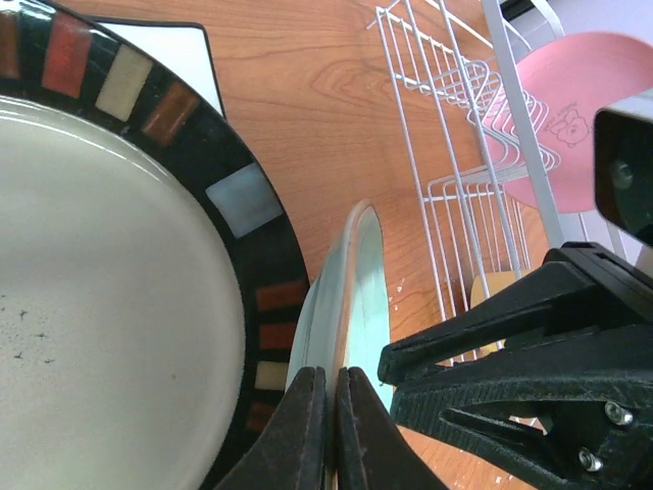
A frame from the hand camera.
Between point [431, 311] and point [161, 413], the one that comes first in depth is point [161, 413].
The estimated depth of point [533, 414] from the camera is 16.3 centimeters.
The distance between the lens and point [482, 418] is 13.7 centimeters.
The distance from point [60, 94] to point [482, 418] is 18.5 centimeters.
